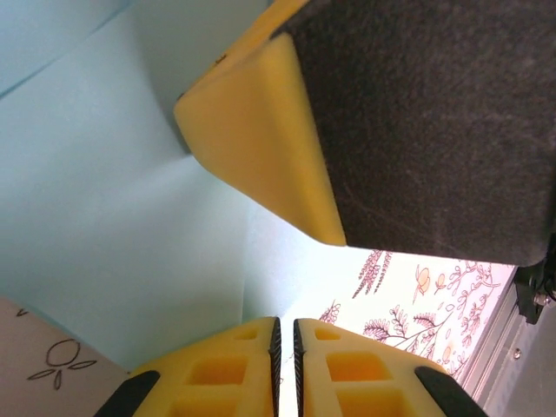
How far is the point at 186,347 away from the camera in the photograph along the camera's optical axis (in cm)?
8.2

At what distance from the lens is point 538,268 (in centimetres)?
27.2

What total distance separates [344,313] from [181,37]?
103mm

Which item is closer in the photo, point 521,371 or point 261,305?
point 261,305

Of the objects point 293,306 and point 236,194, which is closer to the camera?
point 236,194

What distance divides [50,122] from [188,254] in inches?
1.54

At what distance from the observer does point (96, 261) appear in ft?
0.23

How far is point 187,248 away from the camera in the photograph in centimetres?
8.1

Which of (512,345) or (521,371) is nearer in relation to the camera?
(512,345)

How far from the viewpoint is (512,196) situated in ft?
0.16

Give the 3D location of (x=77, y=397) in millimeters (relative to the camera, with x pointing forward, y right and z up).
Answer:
(71, -43, -40)

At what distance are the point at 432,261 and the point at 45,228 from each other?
0.16m

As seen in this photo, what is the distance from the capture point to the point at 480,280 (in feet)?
0.70

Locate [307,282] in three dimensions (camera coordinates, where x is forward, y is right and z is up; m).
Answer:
(0.110, 0.008, -0.024)

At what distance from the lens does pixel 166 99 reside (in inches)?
2.85

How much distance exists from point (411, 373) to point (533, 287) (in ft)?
0.90

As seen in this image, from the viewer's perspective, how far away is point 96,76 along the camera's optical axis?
64 millimetres

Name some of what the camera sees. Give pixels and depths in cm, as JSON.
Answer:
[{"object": "sheet", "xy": [104, 191], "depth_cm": 6.8}]
